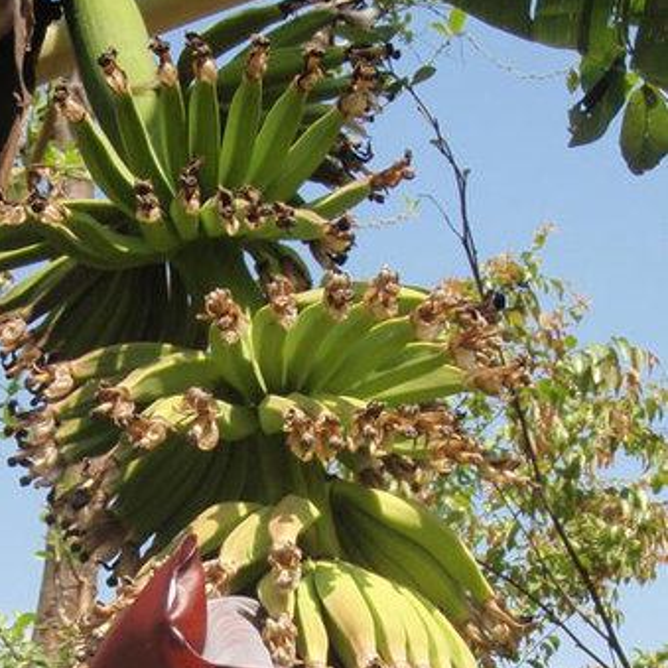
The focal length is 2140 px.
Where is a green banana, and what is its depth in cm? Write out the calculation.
Location: (418, 533)
Edges: (334, 479), (491, 588)
Size in the image = sqrt((491 - 334)**2 + (588 - 479)**2) = 191 px
True size ~ 9.6 cm
Depth = focal length * true size / size in the image = 2140 * 9.6 / 191 = 107.6 cm
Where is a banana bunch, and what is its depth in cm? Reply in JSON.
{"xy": [180, 172], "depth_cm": 112.8}
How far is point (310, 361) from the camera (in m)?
1.103
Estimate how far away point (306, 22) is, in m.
1.257
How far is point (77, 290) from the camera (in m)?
1.209
